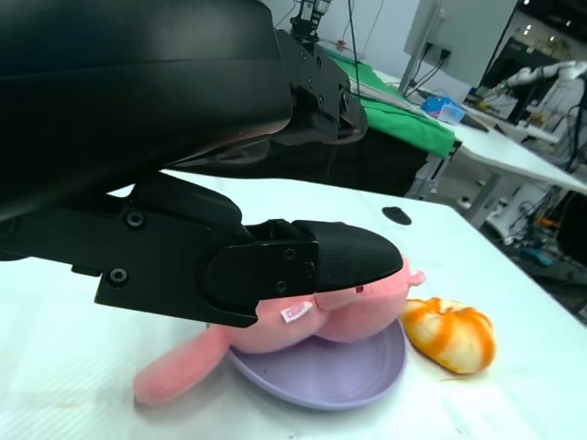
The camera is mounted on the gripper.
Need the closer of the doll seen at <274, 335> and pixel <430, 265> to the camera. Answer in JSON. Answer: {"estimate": "doll seen at <274, 335>"}
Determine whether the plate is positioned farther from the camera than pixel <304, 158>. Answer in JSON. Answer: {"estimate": false}
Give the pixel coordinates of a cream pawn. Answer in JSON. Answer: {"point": null}
